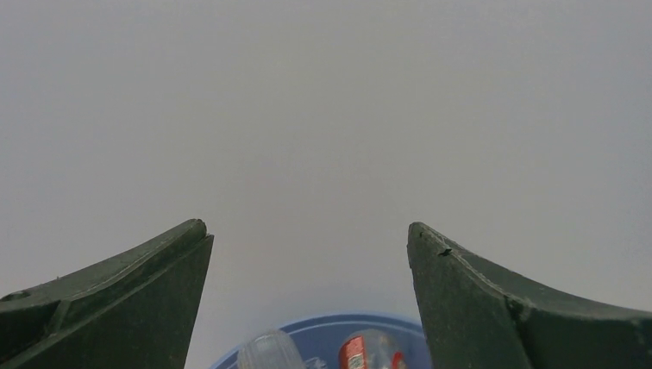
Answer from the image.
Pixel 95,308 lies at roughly 2.9 in from the camera.
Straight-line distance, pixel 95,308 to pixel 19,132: 13.1 in.
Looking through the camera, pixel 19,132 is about 12.3 in away.
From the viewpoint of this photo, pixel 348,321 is 14.1 in away.
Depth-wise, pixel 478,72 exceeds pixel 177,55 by 1.9 in.
